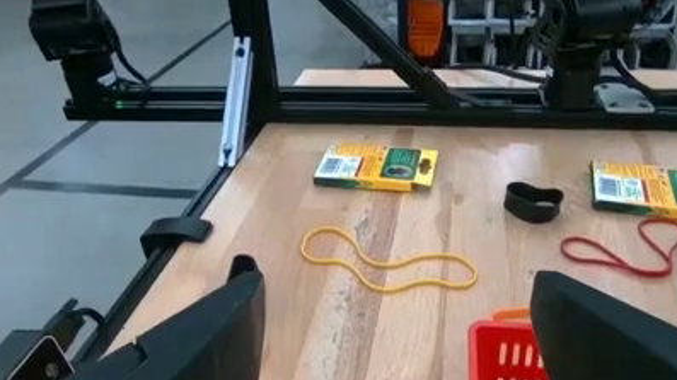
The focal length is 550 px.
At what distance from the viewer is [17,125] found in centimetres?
288.8

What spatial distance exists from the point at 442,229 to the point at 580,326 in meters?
0.397

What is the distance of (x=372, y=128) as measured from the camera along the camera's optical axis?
0.657 metres

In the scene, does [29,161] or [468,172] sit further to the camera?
[29,161]

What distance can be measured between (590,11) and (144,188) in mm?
1992

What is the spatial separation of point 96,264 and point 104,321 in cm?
154.1

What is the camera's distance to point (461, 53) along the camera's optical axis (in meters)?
2.280

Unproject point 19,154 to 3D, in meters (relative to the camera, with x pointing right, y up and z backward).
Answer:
(-1.494, 0.167, -2.590)

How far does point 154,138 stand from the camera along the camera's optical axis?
8.642 ft

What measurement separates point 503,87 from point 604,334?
646 mm

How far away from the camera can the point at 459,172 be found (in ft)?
1.825

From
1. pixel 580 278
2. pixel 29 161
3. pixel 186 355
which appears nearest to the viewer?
pixel 186 355

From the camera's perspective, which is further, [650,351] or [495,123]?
[495,123]

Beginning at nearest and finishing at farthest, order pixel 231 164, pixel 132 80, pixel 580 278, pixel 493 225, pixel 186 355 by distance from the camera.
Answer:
1. pixel 186 355
2. pixel 580 278
3. pixel 493 225
4. pixel 231 164
5. pixel 132 80

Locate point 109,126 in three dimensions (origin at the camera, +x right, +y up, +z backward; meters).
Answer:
(-1.149, 0.316, -2.788)

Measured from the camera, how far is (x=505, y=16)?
6.955ft

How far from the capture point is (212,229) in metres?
0.507

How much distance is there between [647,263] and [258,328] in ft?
1.347

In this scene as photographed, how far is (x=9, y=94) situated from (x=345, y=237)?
3492 mm

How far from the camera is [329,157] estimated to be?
1.905ft

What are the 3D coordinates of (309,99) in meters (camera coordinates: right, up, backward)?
(-0.037, 0.115, -0.708)

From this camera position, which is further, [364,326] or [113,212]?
[113,212]

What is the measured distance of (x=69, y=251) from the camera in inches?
74.56
